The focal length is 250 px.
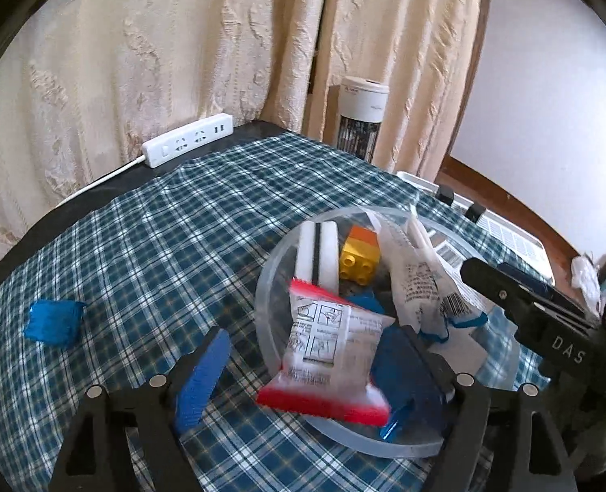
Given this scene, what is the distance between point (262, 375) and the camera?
6.15 inches

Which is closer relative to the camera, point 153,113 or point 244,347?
point 244,347

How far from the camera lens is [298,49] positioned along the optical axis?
0.373 m

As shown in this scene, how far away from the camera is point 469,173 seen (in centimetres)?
203.9

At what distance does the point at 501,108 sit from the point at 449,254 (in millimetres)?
2381

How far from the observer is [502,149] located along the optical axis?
1645 mm

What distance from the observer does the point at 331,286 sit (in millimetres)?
161

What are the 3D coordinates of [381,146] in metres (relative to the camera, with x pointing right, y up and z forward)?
(0.285, 0.370, 0.841)

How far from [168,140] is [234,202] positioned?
0.689 feet

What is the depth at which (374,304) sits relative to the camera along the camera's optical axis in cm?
16.1

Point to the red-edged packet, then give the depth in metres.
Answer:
(332, 353), 0.114 metres

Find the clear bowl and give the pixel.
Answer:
(271, 301)

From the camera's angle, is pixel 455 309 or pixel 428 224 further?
pixel 428 224

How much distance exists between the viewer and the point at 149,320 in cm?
17.6

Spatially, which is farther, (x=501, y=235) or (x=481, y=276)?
(x=501, y=235)

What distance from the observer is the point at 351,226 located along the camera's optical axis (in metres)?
0.231

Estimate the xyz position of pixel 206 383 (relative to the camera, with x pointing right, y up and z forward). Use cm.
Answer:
(-3.8, -5.2, 8.1)

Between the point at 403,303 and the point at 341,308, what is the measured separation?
0.155ft

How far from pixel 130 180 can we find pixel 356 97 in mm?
487
